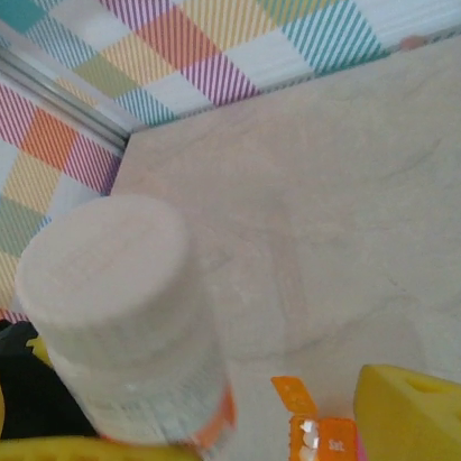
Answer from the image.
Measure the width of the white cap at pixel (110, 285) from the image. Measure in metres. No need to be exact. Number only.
0.04
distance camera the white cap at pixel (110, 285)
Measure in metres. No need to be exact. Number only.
0.09
